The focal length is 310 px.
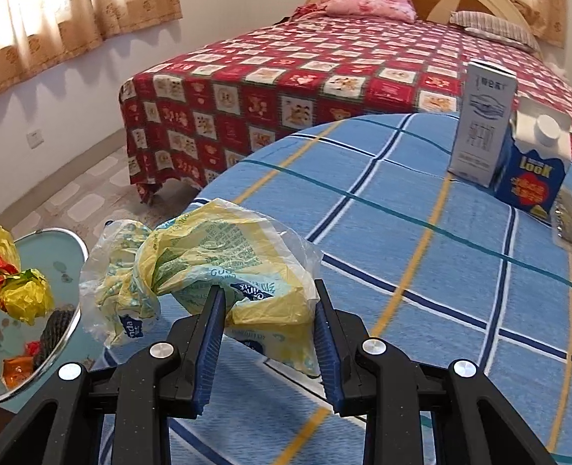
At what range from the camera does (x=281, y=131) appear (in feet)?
2.314

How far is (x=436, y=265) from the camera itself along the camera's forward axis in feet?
0.738

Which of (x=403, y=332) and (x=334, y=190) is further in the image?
(x=334, y=190)

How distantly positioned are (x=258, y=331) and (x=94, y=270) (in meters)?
0.106

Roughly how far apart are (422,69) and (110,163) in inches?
67.31

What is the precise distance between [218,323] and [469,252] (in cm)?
22.4

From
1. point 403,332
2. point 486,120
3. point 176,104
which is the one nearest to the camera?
point 403,332

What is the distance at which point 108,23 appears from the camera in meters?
1.198

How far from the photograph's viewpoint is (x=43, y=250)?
300mm

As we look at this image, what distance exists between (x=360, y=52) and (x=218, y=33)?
1900 millimetres

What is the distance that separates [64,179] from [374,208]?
1856 millimetres

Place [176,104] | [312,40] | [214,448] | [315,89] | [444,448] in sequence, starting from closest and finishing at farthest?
[444,448] → [214,448] → [315,89] → [176,104] → [312,40]

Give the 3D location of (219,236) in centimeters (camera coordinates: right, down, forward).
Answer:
(-2.9, 0.2, 13.2)

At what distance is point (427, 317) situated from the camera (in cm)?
19.5

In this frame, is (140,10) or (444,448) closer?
(444,448)

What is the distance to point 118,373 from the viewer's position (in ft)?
0.222

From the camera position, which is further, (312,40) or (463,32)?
(463,32)

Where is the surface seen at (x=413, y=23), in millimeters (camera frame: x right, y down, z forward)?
(855, -1324, 1544)

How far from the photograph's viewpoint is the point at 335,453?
0.133m

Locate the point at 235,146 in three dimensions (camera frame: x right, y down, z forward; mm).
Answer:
(-137, -235, 816)

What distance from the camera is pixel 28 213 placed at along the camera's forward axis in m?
1.308

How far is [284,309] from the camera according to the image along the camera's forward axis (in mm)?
103

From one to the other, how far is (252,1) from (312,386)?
311.9 centimetres
